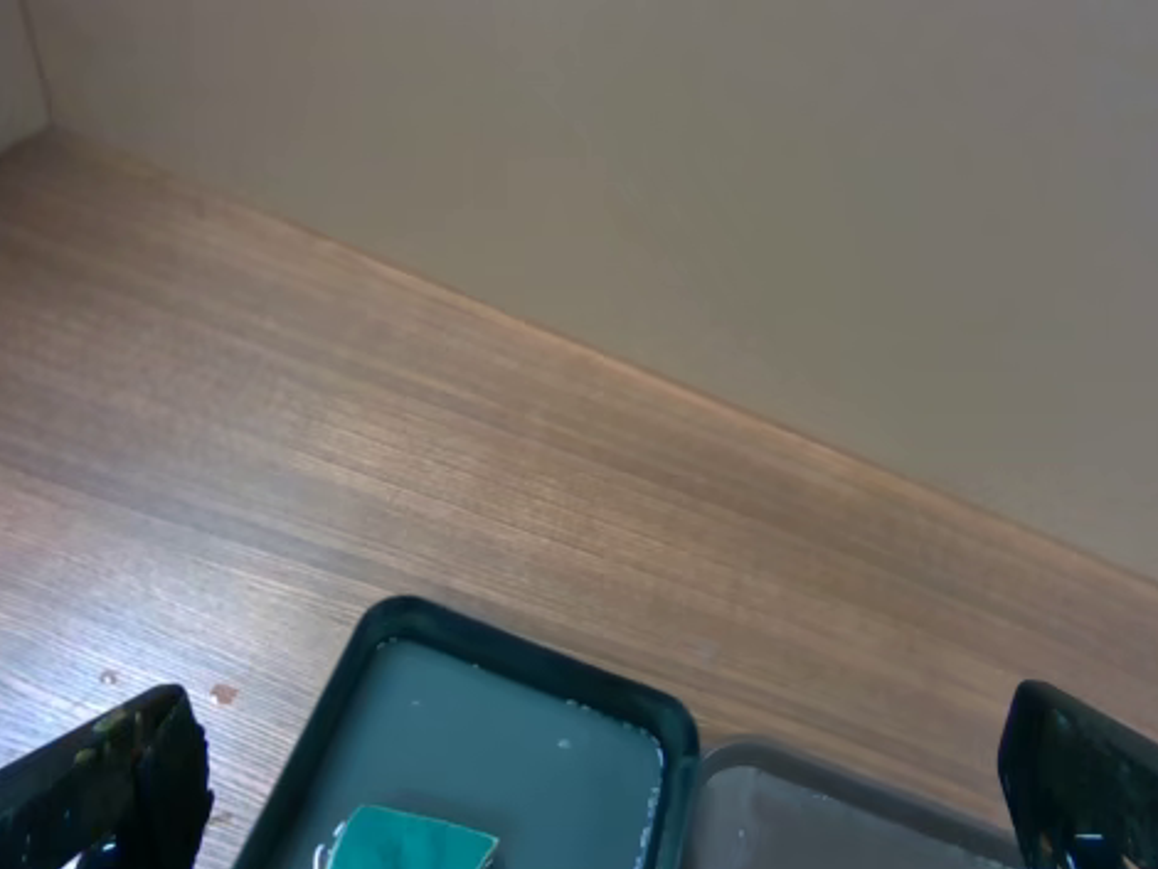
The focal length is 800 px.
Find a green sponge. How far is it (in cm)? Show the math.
Position in the image: (397, 848)
Edges: (336, 845), (493, 845)
Size in pixels = 493 - 336 = 157 px
True size ≈ 6.9 cm
Depth = focal length × true size / size in pixels = 800 × 6.9 / 157 = 35.2 cm
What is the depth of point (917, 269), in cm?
51.0
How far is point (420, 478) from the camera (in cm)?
51.4
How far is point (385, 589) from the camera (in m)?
0.462
